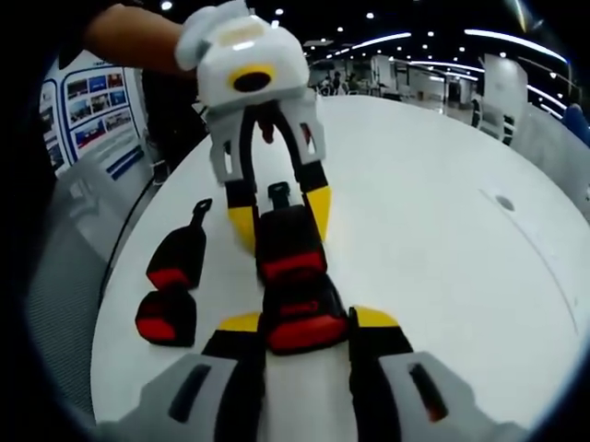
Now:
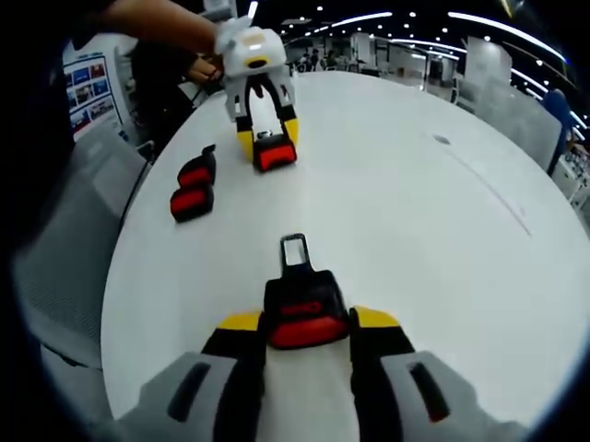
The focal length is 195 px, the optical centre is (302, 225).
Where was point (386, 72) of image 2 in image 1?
[407, 96]
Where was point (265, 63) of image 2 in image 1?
[267, 79]
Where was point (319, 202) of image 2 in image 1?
hidden
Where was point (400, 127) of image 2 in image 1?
[457, 184]
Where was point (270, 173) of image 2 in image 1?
hidden
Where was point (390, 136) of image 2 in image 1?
[451, 205]
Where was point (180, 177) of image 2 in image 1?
[149, 273]
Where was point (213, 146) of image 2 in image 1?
[209, 202]
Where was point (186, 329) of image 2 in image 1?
out of view
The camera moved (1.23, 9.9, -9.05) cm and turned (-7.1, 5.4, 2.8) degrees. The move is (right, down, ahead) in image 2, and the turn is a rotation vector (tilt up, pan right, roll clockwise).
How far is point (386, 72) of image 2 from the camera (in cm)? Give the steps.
Match in image 1: (407, 96)
Lens distortion: too large to triangulate
Estimated depth ~ 403.1 cm
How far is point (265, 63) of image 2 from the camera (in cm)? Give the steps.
Match in image 1: (267, 79)
Lens distortion: too large to triangulate
Estimated depth ~ 17.3 cm
